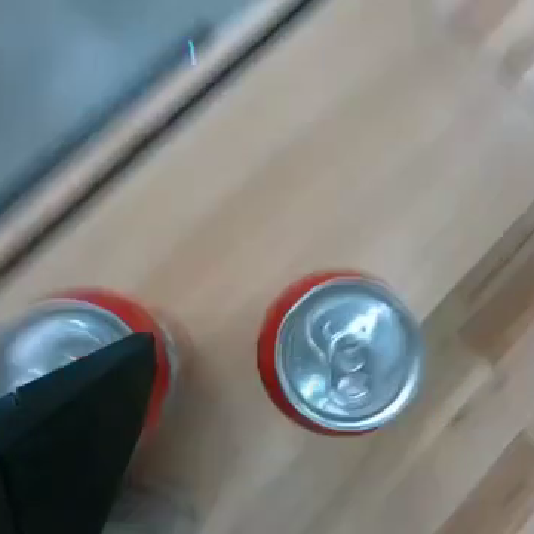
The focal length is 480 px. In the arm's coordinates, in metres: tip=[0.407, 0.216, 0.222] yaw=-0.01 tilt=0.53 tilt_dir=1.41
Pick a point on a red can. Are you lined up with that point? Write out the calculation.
Red can: pixel (344, 353)
Where the gripper would land: (308, 355)
Error right in the picture ≈ 0.013 m
Error up in the picture ≈ 0.000 m
Picture right, in the arm's axes = (cos(yaw), sin(yaw)) = (cos(-0.01), sin(-0.01)) = (1.000, -0.010)
Picture up, in the arm's axes = (-sin(yaw), cos(yaw)) = (0.010, 1.000)
Move = error right × picture right + error up × picture up = 0.013 × (1.000, -0.010) + 0.000 × (0.010, 1.000) = (0.013, 0.000) m
New position = tip + move = (0.407, 0.216) + (0.013, 0.000) = (0.420, 0.216) m
Distance to move = √(0.013² + 0.000²) = 0.013 m
Lined up (within 0.02 m)? 0.013 < 0.02, so yes
